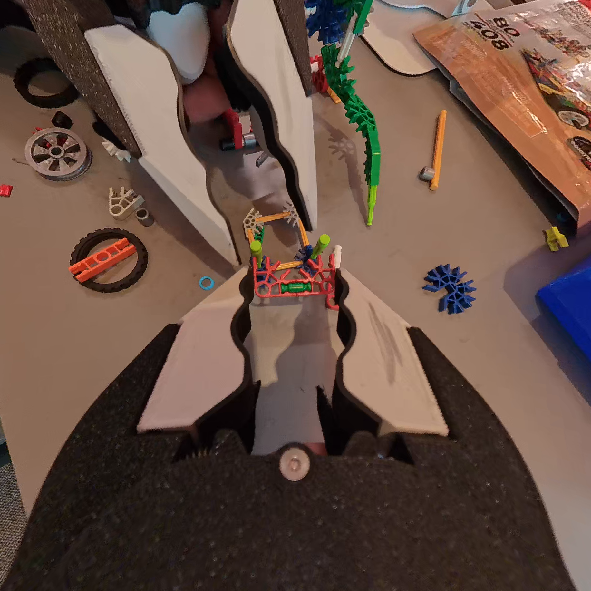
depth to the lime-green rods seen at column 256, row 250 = 14.1 cm
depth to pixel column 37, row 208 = 18.3 cm
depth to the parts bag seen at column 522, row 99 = 23.4 cm
